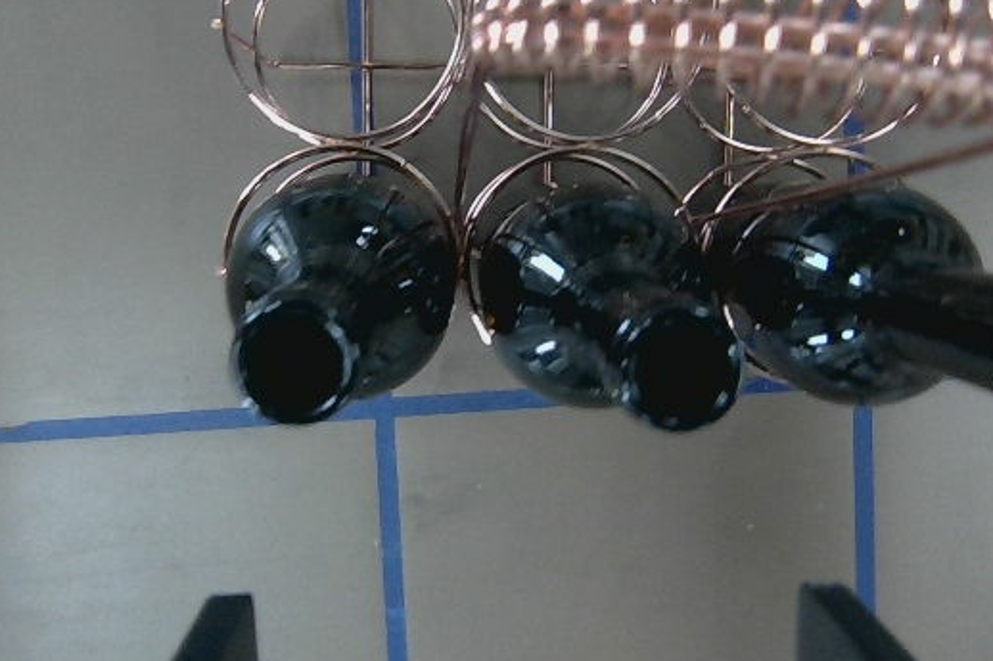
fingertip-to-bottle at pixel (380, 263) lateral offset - 3 cm left.
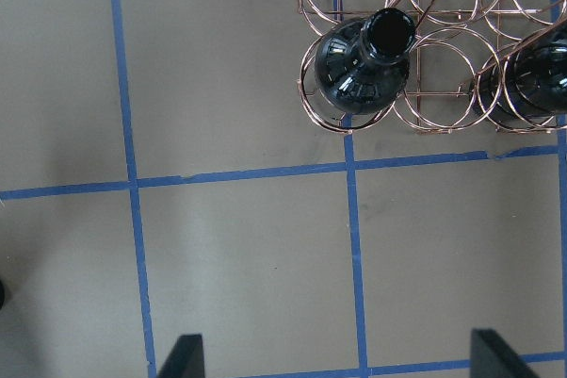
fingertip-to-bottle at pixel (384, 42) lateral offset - 3 cm right.
